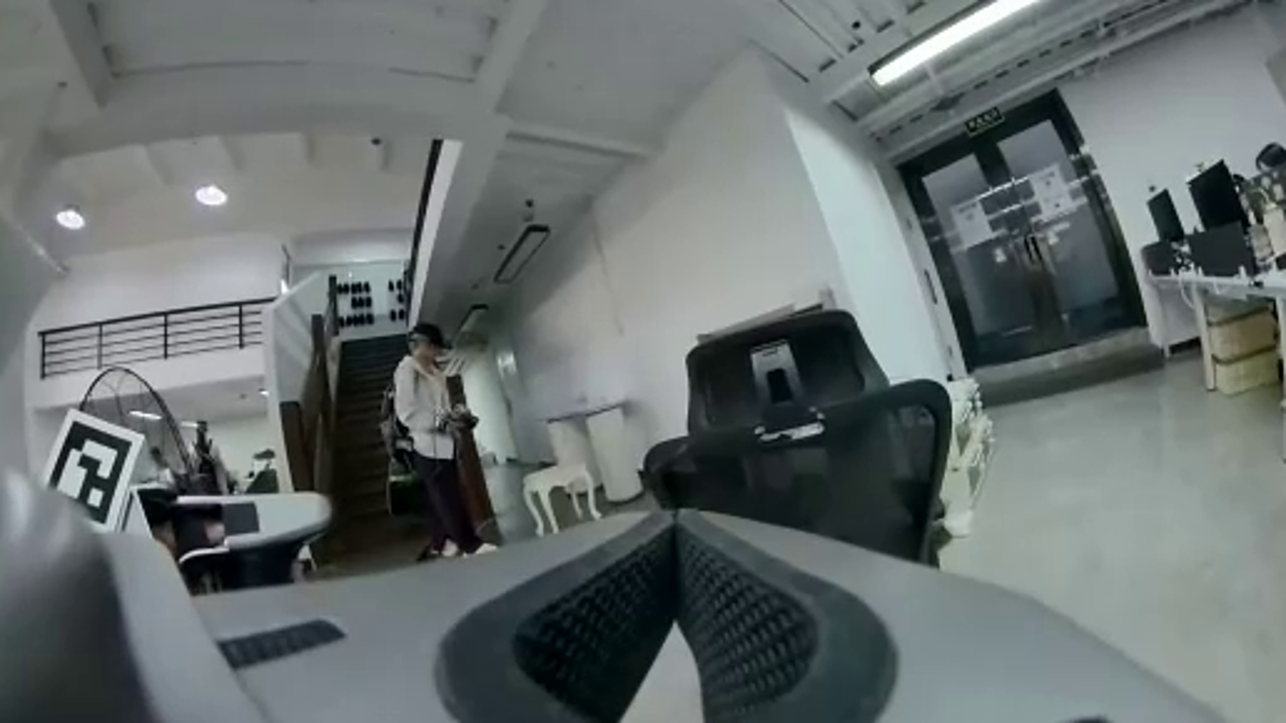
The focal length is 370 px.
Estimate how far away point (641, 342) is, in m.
2.80
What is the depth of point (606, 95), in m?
2.05
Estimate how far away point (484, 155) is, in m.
1.92
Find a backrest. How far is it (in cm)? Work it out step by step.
Pixel: (828, 375)
Endpoints: (689, 392), (865, 345)
Size in pixels = √((865 − 689)² + (392 − 345)²) = 182 px
Physical size ≈ 29.1 cm
Distance = focal length × physical size / size in pixels = 370 × 29.1 / 182 = 59.2 cm
